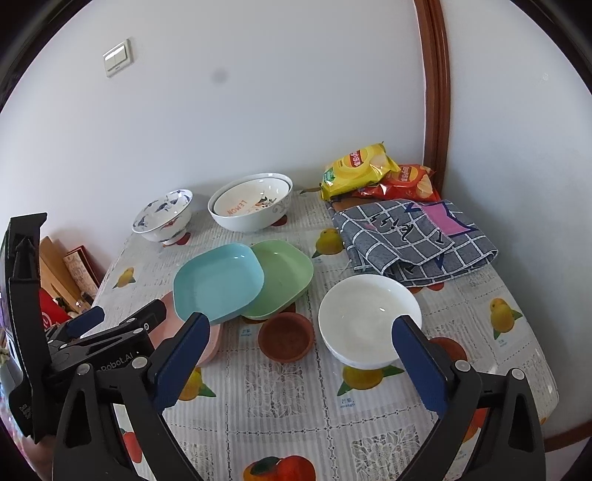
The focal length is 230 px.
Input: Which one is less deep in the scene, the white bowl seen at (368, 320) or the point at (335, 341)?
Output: Pretty sure it's the point at (335, 341).
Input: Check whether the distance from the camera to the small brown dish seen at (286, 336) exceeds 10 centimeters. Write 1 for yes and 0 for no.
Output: 1
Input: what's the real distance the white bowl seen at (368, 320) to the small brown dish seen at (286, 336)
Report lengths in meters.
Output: Around 0.113 meters.
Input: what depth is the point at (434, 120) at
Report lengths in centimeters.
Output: Approximately 48.5 centimeters.
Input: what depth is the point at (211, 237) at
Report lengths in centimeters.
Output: Roughly 50.5 centimeters from the viewpoint.
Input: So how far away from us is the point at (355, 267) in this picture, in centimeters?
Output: It's roughly 35.4 centimeters from the lens.
